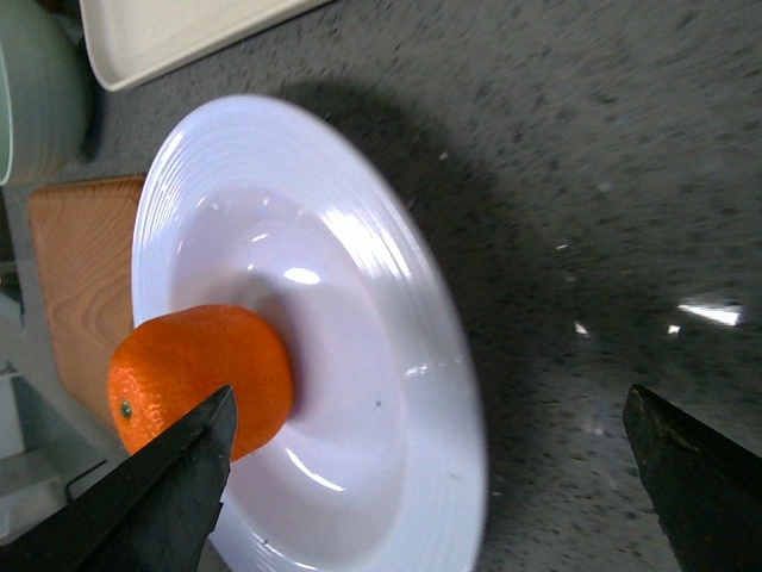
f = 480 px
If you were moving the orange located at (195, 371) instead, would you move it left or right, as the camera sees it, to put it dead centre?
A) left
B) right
B)
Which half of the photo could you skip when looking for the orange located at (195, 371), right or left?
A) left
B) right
B)
